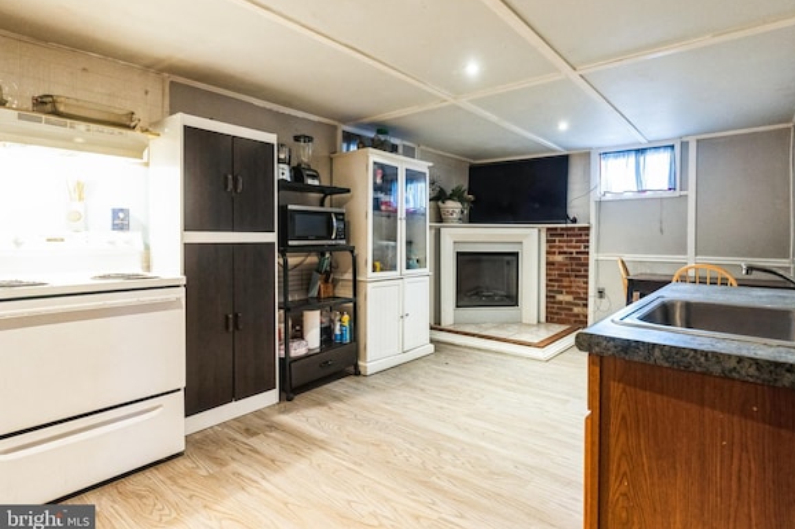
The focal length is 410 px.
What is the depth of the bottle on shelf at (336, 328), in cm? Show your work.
Edge pixels: (336, 310), (335, 342)
True span ≈ 26.4 cm
Apparent span = √((336 - 335)² + (342 - 310)²) = 32 px
Depth = focal length × true span / apparent span = 410 × 26.4 / 32 = 338.2 cm
